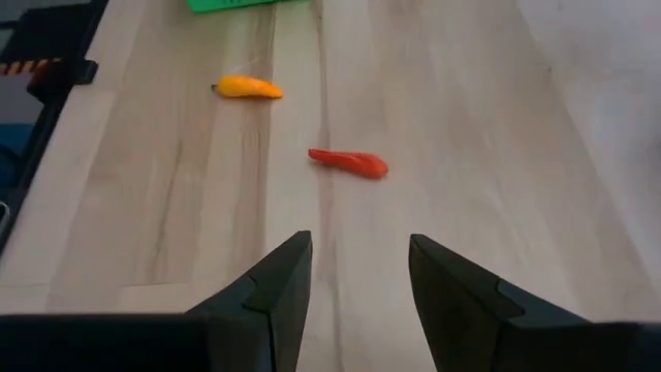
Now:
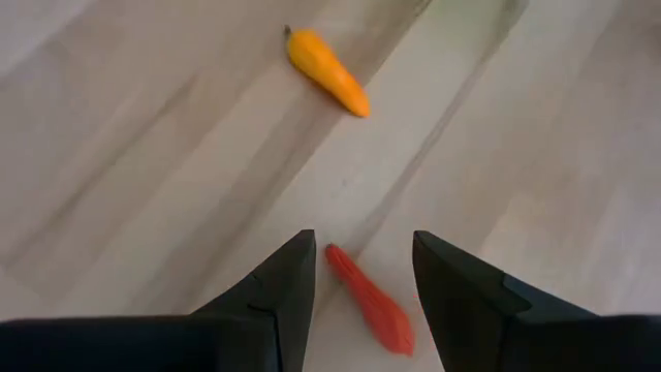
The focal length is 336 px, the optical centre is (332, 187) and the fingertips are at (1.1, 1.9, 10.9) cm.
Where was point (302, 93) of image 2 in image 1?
[243, 107]
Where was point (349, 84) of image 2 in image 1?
[262, 84]
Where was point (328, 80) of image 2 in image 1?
[251, 90]
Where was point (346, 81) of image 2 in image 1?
[260, 84]
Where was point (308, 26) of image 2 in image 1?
[222, 75]
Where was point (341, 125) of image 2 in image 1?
[274, 107]
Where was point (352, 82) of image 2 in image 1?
[263, 82]
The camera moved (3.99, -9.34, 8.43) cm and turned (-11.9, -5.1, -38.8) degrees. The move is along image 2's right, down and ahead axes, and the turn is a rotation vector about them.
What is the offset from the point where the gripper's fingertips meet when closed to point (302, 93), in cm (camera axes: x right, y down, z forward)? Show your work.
In image 1: (243, 107)
Lens distortion: small
Corrected for the turn = (243, 107) rotated by (11.9, 5.1, 38.8) degrees = (364, 2)
Disparity in y = 2 - 93 = -91 px
Pixels from centre = 2 - 187 = -185 px
Depth = (focal length · move down - pixels from centre · move ahead) / disparity = (336 · (-9.34) - (-185) · 8.43) / (-91) = (-3138.24 - (-1559.55)) / (-91) = -1578.69 / (-91) = 17.3 cm
Right of the camera = (x - centre x) · depth / focal length = (302 - 332) · 17.3 / 336 = -1.5 cm
Down from the camera = (y - centre y) · depth / focal length = (93 - 187) · 17.3 / 336 = -4.8 cm
Offset = (right, down, depth) - fingertips = (-1.5, -4.8, 17.3) - (1.1, 1.9, 10.9) = (-2.6, -6.7, 6.4) cm
Would closing now pinch that exact spot? no
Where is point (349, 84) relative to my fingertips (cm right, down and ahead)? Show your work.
In image 1: (262, 84)
Lens distortion: small
Corrected for the turn = (262, 84) rotated by (11.9, 5.1, 38.8) degrees = (397, -7)
Disparity in y = -7 - 84 = -91 px
Pixels from centre = -7 - 187 = -194 px
Depth = (focal length · move down - pixels from centre · move ahead) / disparity = (336 · (-9.34) - (-194) · 8.43) / (-91) = (-3138.24 - (-1635.42)) / (-91) = -1502.82 / (-91) = 16.5 cm
Right of the camera = (x - centre x) · depth / focal length = (349 - 332) · 16.5 / 336 = 0.8 cm
Down from the camera = (y - centre y) · depth / focal length = (84 - 187) · 16.5 / 336 = -5.1 cm
Offset = (right, down, depth) - fingertips = (0.8, -5.1, 16.5) - (1.1, 1.9, 10.9) = (-0.3, -7.0, 5.6) cm
Would closing now pinch that exact spot? no
